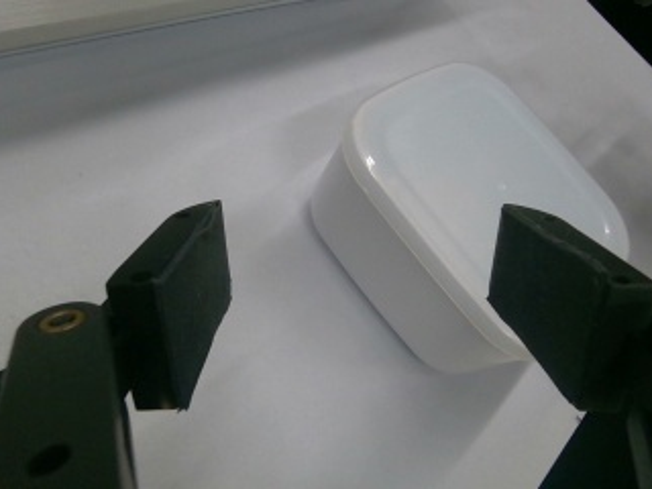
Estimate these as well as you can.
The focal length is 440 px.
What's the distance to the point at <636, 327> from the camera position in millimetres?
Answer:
~71 mm
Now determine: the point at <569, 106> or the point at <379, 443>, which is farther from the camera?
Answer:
the point at <569, 106>
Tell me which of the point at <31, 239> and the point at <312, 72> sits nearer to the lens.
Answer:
the point at <31, 239>
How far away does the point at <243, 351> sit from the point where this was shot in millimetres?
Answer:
~179 mm
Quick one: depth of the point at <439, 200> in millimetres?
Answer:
~167 mm
